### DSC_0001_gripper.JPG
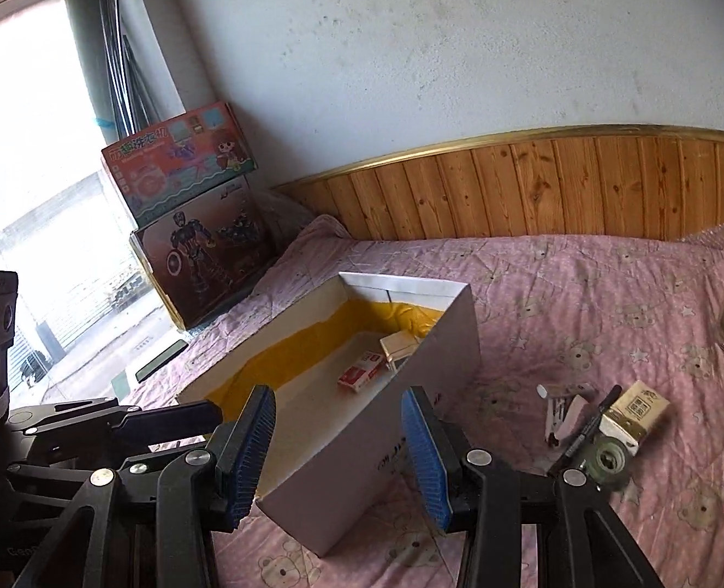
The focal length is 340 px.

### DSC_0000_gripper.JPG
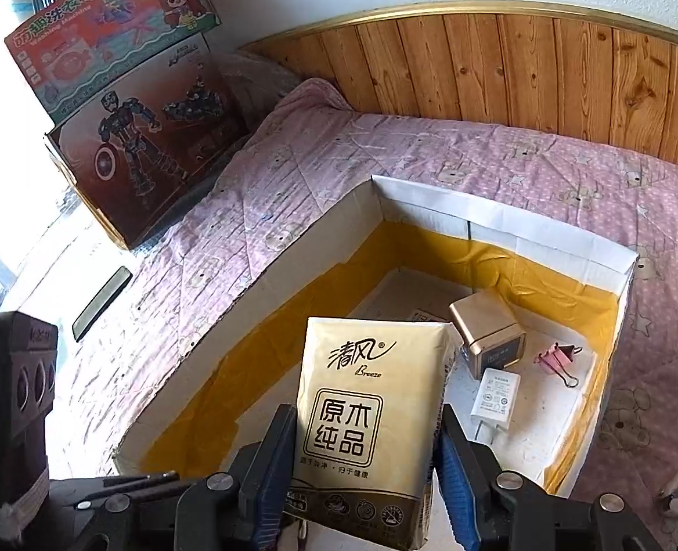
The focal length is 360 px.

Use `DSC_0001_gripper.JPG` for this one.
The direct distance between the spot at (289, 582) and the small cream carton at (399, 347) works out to 30.8 cm.
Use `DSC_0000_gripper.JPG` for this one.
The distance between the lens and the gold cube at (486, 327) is 25.1 cm.
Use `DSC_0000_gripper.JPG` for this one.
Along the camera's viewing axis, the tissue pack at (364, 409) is 10.4 cm out.
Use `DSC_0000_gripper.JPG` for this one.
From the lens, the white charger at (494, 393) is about 23.7 cm away.
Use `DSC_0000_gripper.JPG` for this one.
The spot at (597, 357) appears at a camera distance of 22.2 cm.
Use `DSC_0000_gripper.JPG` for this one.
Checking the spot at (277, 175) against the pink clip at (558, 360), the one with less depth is the pink clip at (558, 360).
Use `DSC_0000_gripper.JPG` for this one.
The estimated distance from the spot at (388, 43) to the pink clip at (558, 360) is 61.2 cm.
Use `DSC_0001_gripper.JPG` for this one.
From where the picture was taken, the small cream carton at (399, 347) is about 42.7 cm away.
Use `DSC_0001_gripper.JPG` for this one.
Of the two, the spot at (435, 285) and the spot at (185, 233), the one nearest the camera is the spot at (435, 285).
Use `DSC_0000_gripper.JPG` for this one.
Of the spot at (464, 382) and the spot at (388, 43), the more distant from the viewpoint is the spot at (388, 43).
